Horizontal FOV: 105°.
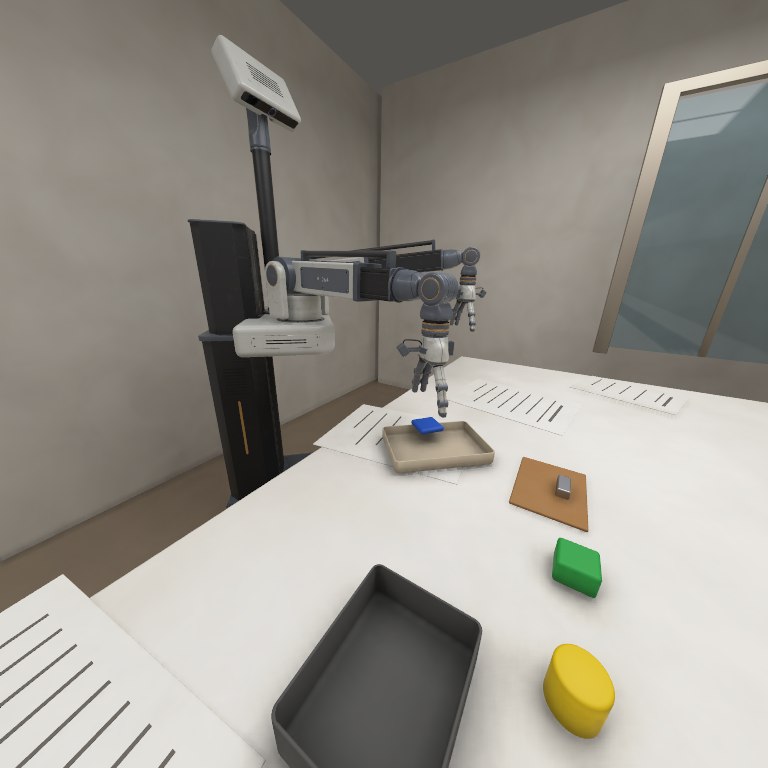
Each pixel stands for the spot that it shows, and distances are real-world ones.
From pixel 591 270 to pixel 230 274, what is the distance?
7.521ft

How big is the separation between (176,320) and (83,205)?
1.796ft

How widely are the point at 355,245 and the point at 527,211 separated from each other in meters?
1.41

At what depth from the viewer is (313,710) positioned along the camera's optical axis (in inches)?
10.58

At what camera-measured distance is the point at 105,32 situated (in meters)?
1.16

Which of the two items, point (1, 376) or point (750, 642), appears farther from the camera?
point (1, 376)

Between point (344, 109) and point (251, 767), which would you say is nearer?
point (251, 767)

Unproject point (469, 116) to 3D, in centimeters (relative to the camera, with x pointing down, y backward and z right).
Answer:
(-198.4, -218.6, 63.4)

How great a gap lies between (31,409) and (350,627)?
5.368ft

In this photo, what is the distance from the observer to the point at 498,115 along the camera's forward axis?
2.09 metres

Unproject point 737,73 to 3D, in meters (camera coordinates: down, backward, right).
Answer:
(-1.295, -1.229, 1.474)

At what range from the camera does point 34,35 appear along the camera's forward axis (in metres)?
1.02

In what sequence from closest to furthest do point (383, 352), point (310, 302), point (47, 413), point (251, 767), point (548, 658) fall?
1. point (251, 767)
2. point (548, 658)
3. point (310, 302)
4. point (47, 413)
5. point (383, 352)

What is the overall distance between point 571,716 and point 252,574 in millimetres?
366

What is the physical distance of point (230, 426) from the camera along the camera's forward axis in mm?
1046

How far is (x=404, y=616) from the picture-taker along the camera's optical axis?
345 mm

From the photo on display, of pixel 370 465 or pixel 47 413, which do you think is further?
pixel 47 413

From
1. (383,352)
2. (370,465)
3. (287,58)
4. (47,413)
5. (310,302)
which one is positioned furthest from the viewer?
(383,352)

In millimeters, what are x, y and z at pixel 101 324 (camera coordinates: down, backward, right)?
(-266, -1315, -1261)

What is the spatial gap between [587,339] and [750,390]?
0.92 meters

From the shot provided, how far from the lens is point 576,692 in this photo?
252 mm

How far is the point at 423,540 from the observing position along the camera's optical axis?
0.45 metres

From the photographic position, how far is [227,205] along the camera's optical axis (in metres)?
1.67
